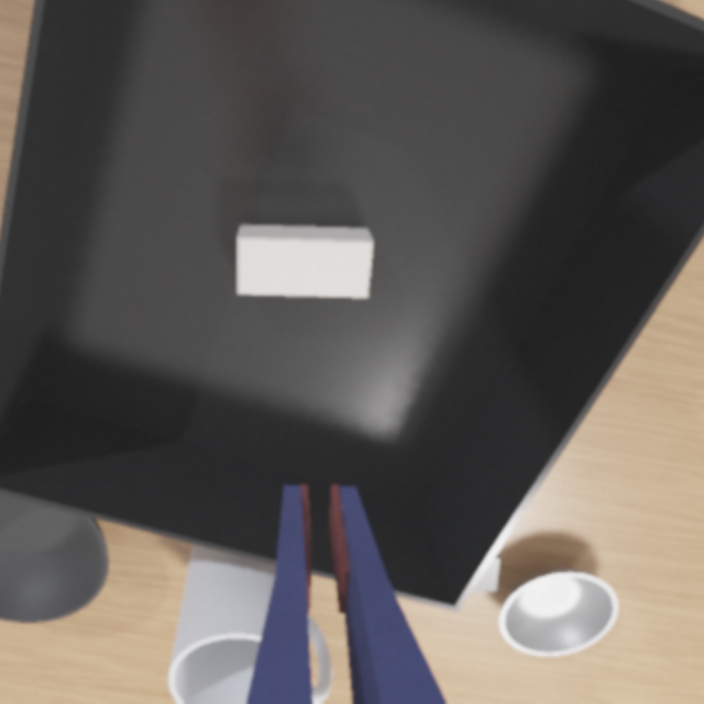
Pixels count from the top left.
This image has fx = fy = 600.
In the camera on the hand, the spot at pixel (268, 67) is how much up or down from the gripper center line, in inches? Use signs: + is down.
-4.3
In the wrist camera, up or down from the end effector centerline, how far is the mug, in inches? Use signs: + is down.
+7.7
closest to fingertips? the bowl at (557, 611) / the bin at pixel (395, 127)
bin
In the approach direction, what's the distance between the fingertips and the mug, in inches?
5.9
Gripper needs to face the bowl at (8, 555). What's the shift across and up/down, in inches? Use signs: + is right and down.
[-8.5, +8.9]
Which way and how far, on each of its three axes, should the hand travel to reach the spot at pixel (571, 618), in inches? Positive means right and down and forward.
[+8.6, +11.3, +9.3]
Along the gripper's forward direction, how far do the fingertips have left to the bowl at (8, 555), in inches?
9.0
Which way to the mug from the tool tip, left or right?
left
